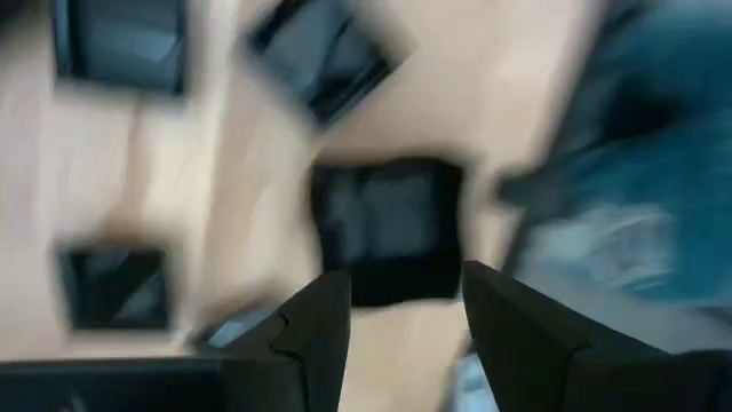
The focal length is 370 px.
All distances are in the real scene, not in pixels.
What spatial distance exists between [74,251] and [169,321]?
0.072 metres

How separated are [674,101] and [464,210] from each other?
0.463 ft

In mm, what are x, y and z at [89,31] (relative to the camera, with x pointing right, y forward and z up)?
(-137, 180, 88)

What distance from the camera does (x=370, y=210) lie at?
0.233 m

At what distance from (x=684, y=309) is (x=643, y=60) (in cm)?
18.5

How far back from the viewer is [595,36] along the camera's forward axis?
0.696 ft

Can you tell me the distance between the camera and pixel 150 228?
9.00 inches

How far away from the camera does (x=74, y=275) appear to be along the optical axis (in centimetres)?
23.0

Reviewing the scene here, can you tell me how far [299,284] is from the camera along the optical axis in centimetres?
24.9

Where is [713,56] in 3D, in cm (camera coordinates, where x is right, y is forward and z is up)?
(20.2, 21.6, 9.0)

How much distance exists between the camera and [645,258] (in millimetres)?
256

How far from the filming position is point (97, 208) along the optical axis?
0.222 metres

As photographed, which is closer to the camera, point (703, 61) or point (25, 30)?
point (25, 30)

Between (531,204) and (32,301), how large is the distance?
13.00 inches

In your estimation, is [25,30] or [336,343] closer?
[336,343]

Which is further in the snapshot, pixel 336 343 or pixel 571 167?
pixel 571 167

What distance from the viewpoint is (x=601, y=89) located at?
22.0 centimetres
